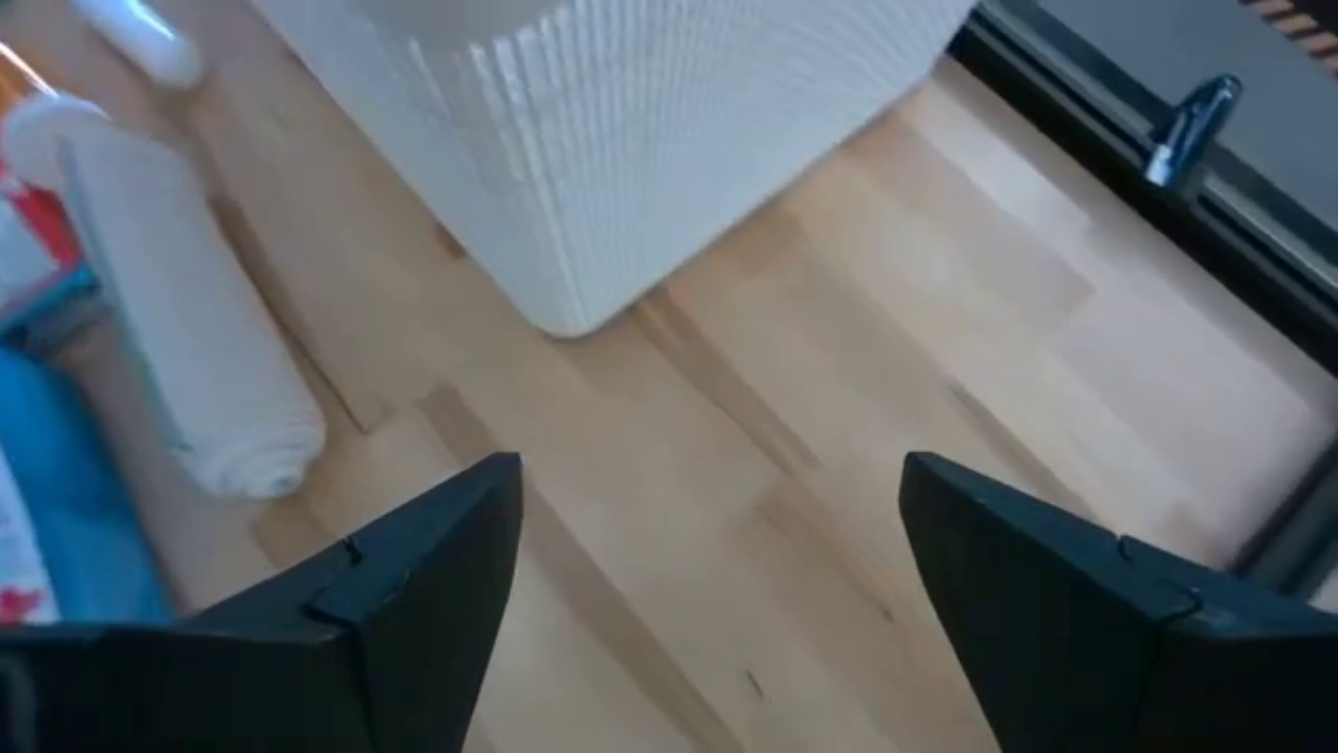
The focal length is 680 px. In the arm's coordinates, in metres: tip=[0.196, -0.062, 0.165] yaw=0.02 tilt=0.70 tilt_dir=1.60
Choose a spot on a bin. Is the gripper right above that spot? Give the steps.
Bin: pixel (607, 157)
Spot straight below the gripper: (695, 570)
Error right in the picture ≈ -0.027 m
Error up in the picture ≈ 0.099 m
Picture right, in the arm's axes = (cos(yaw), sin(yaw)) = (cos(0.02), sin(0.02)) = (1.000, 0.020)
Picture up, in the arm's axes = (-sin(yaw), cos(yaw)) = (-0.020, 1.000)
Move = error right × picture right + error up × picture up = -0.027 × (1.000, 0.020) + 0.099 × (-0.020, 1.000) = (-0.029, 0.098) m
Target = tip + move = (0.196, -0.062) + (-0.029, 0.098) = (0.167, 0.036) m
Distance to move = √((-0.029)² + 0.098²) = 0.102 m
Lined up (within 0.02 m)? 0.102 ≥ 0.02, so no
